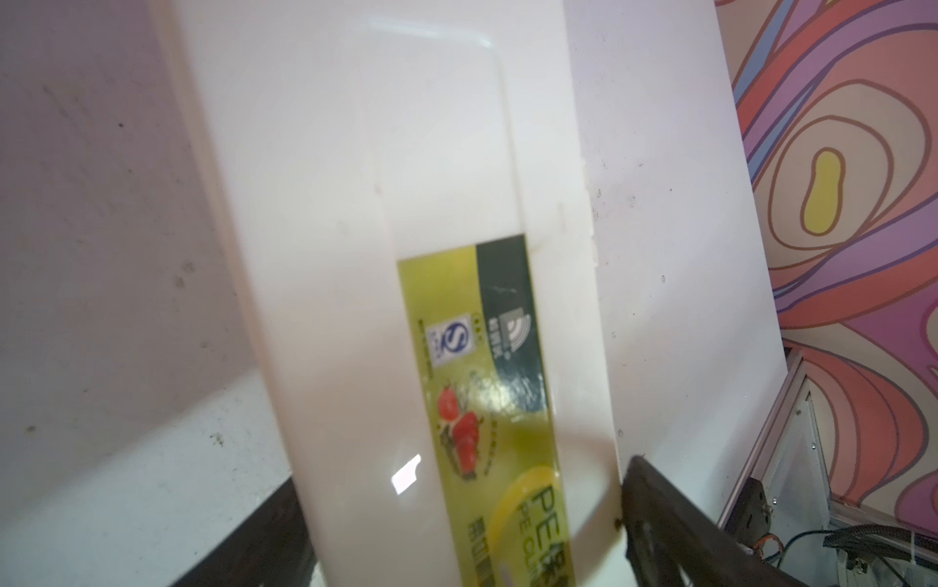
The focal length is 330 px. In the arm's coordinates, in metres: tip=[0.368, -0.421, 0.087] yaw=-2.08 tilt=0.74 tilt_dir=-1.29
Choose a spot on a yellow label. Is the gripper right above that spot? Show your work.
Yellow label: at (467, 288)
Going straight down, the gripper lands at: (470, 474)
Offset right in the picture ≈ -0.015 m
Offset up in the picture ≈ 0.050 m
Picture right, in the arm's axes = (cos(yaw), sin(yaw)) = (cos(-2.08), sin(-2.08)) = (-0.487, -0.873)
Picture up, in the arm's axes = (-sin(yaw), cos(yaw)) = (0.873, -0.487)
Move = offset right × picture right + offset up × picture up = -0.015 × (-0.487, -0.873) + 0.050 × (0.873, -0.487) = (0.051, -0.011) m
Target = tip + move = (0.368, -0.421) + (0.051, -0.011) = (0.419, -0.432) m
Length of the move = √(0.051² + (-0.011)²) = 0.052 m
Lined up (within 0.02 m)? 0.052 ≥ 0.02, so no
